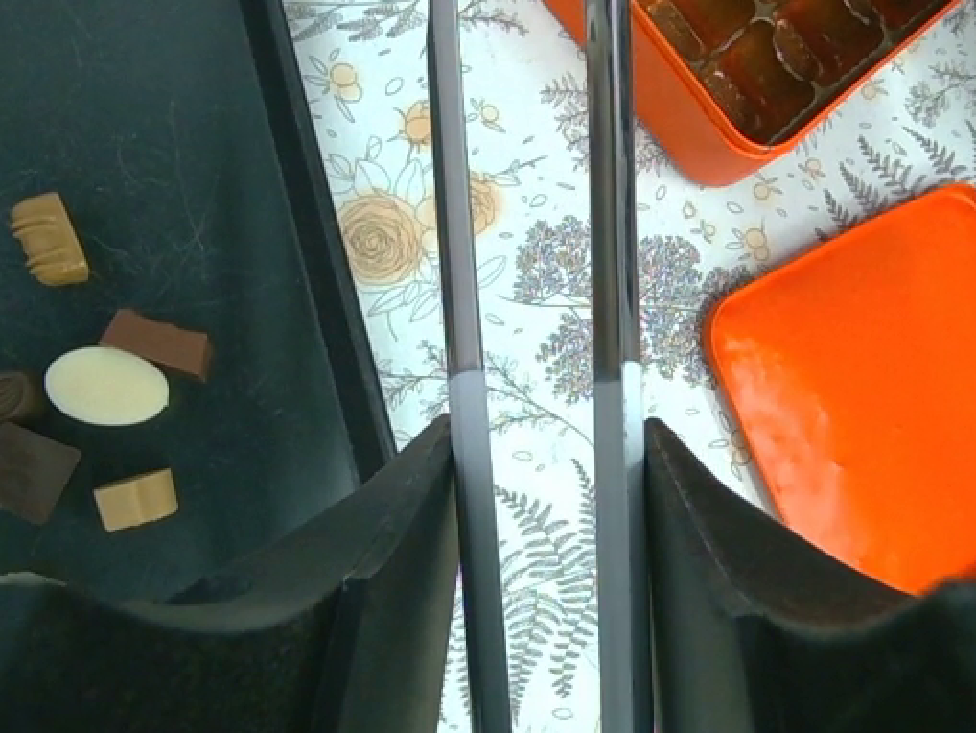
the orange lid at pixel (896, 377) ahead of fingertips along the tool axis: 16 centimetres
the long metal tweezers at pixel (489, 595) sideways correction: left by 1 centimetre
the black tray at pixel (31, 25) left or right of hand: left
the chocolate at pixel (25, 467) axial distance ahead of gripper: 6 centimetres
L/R of the orange lid at pixel (896, 377) w.r.t. gripper: right
